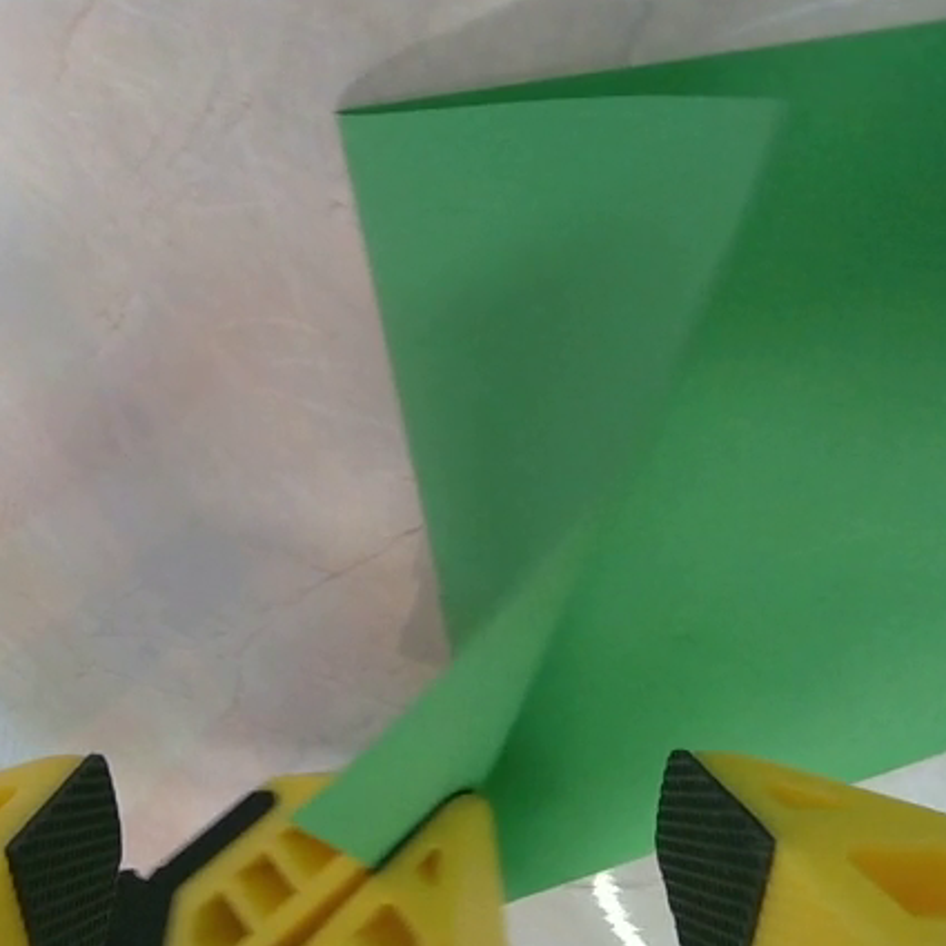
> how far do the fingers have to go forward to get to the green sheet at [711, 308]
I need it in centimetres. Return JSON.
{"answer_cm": 5.2}
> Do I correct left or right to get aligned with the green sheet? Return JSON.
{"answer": "right"}
